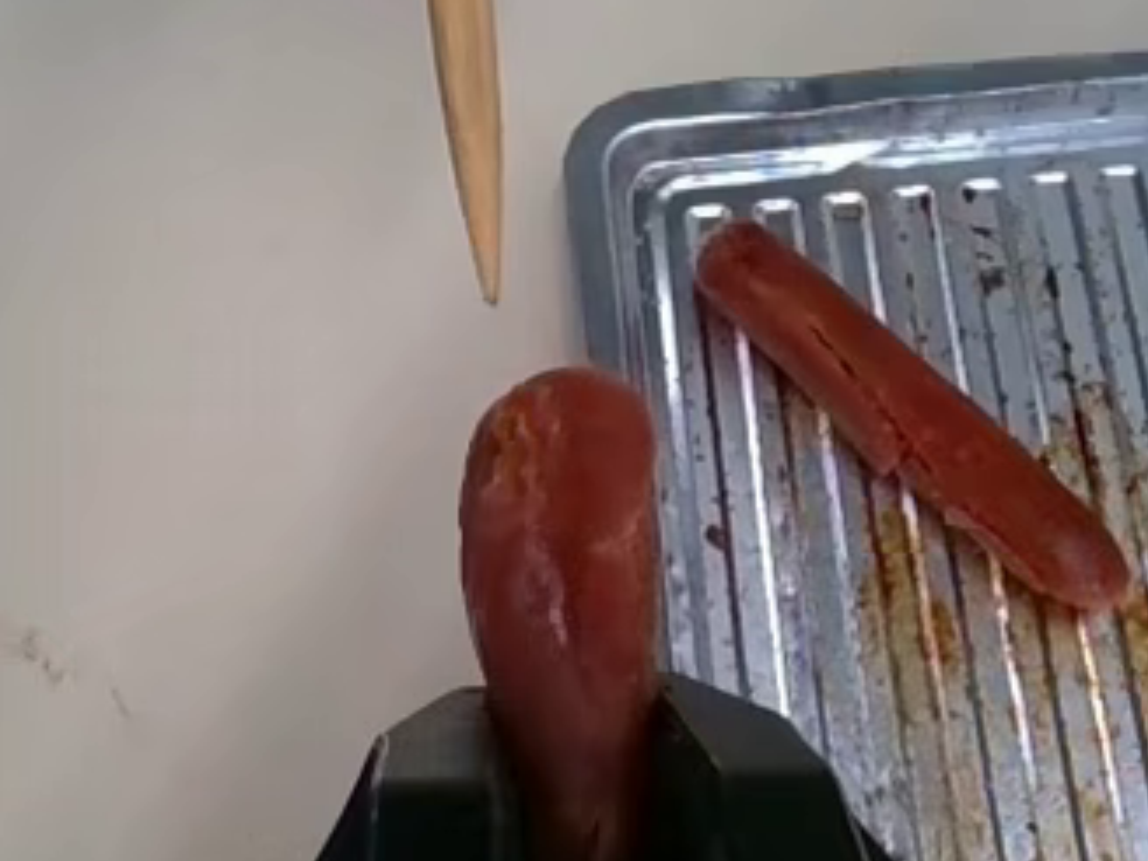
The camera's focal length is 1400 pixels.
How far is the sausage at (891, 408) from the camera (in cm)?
23.5
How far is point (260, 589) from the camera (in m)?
0.258
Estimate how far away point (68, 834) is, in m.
0.249
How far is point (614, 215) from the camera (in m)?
0.254
